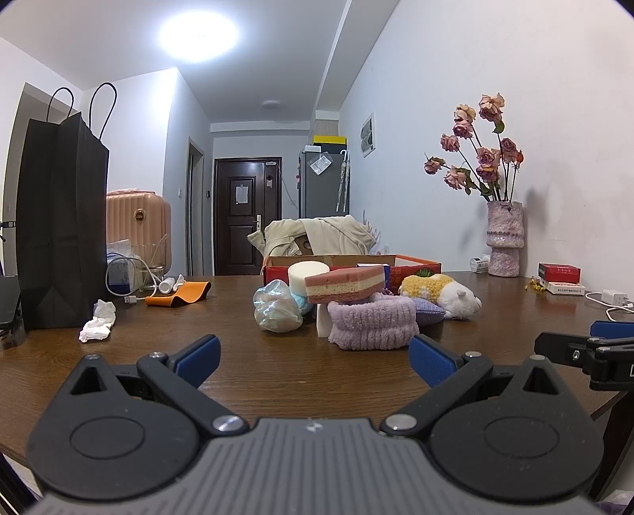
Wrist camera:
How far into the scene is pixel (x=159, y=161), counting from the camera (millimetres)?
2582 millimetres
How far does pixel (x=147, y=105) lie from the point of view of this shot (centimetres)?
247.5 centimetres
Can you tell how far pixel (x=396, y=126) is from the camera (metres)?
1.857 metres
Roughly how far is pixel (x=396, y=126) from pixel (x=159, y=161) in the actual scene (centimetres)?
226.8 centimetres
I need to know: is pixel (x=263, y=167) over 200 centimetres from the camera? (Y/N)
Y
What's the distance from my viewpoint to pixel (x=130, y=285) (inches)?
22.4 inches
